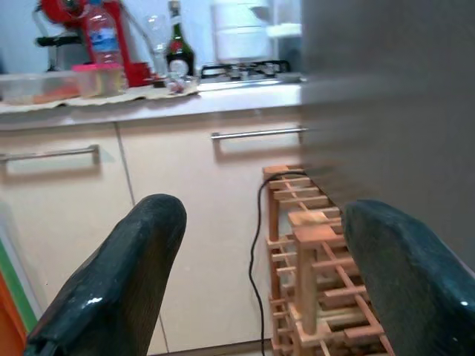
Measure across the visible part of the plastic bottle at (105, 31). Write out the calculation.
True size ≈ 6.9 cm
Endpoints: (88, 35), (116, 30)
Size in pixels = √((116 - 88)² + (35 - 30)²) = 28 px
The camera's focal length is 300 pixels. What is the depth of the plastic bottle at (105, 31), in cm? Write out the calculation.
Depth = focal length × true size / size in pixels = 300 × 6.9 / 28 = 73.9 cm
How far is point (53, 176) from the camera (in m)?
0.630
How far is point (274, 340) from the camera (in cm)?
83.0
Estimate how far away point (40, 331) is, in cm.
5.3
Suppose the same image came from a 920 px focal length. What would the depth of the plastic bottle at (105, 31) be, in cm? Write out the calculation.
Depth = focal length × true size / size in pixels = 920 × 6.9 / 28 = 226.7 cm
